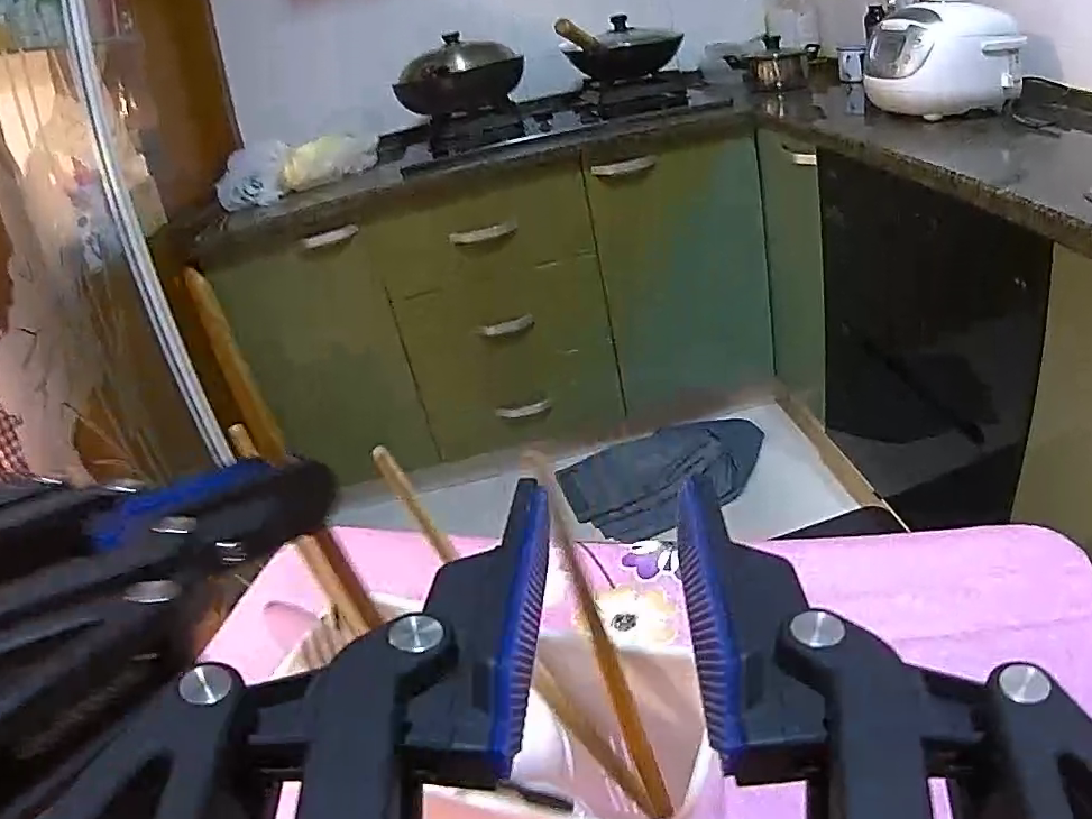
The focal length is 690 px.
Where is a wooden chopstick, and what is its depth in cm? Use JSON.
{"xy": [575, 721], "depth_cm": 19.3}
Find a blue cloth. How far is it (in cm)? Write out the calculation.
Position in the image: (624, 488)
Edge pixels: (574, 511), (760, 449)
Span in the image = sqrt((760 - 574)**2 + (511 - 449)**2) = 196 px
Physical span ~ 48.0 cm
Distance from the camera = focal length * physical span / span in the image = 690 * 48.0 / 196 = 169.0 cm
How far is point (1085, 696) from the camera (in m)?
0.261
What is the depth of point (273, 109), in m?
1.712
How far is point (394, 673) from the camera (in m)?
0.070
